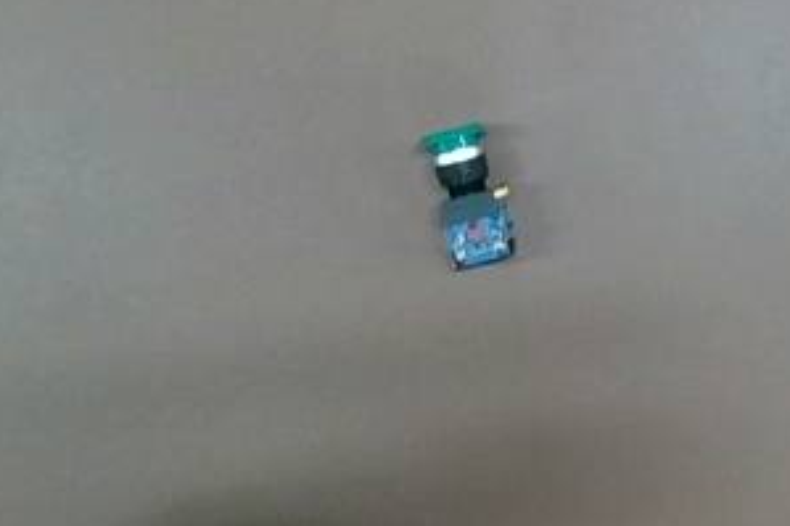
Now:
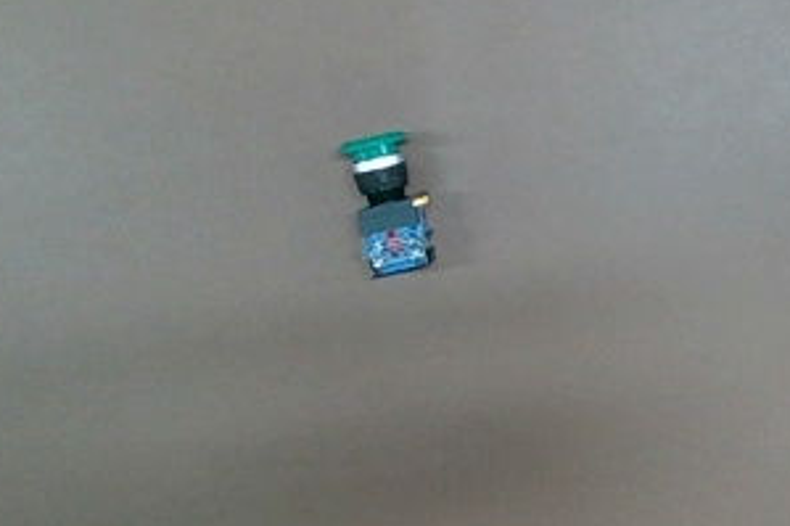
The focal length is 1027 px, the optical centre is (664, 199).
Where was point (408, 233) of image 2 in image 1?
[489, 225]
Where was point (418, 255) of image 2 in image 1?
[500, 246]
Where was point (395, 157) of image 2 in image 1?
[474, 149]
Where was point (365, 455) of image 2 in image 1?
[451, 448]
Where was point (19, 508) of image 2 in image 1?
[116, 505]
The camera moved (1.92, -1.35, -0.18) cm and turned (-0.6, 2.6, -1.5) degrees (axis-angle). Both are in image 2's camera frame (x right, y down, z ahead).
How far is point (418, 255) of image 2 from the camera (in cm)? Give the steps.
Same point in image 1: (500, 246)
Lens distortion: small
Corrected for the turn = (500, 246) rotated by (0.6, -2.6, 1.5) degrees = (451, 231)
Disparity in x = 451 − 418 = 33 px
Pixels from centre = 451 − 664 = -213 px
Depth = (focal length × move right − pixels from centre × move ahead) ÷ disparity = (1027 × 1.92 − (-213) × (-0.18)) ÷ 33 = (1971.84 − 38.34) ÷ 33 = 1933.5 ÷ 33 = 58.6 cm
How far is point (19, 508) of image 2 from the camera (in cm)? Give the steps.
Same point in image 1: (116, 505)
Lens distortion: too large to triangulate
Depth by eye ≈ 59.9 cm
